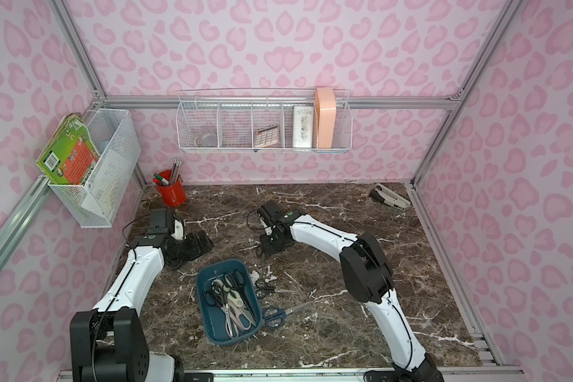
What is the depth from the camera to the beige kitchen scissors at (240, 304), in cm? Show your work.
Edge pixels: (223, 284), (256, 325)
Real span ≈ 15.8 cm
Span in the image = √((256 - 223)² + (325 - 284)²) = 53 px
Focal length ≈ 290 px
Distance from the camera = focal length · real span / span in the image = 290 · 15.8 / 53 = 86.5 cm
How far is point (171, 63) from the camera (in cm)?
89.6
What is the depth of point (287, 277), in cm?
95.9
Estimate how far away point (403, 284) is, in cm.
93.9
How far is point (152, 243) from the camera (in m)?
0.613
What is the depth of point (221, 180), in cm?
126.9
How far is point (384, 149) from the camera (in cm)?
115.6
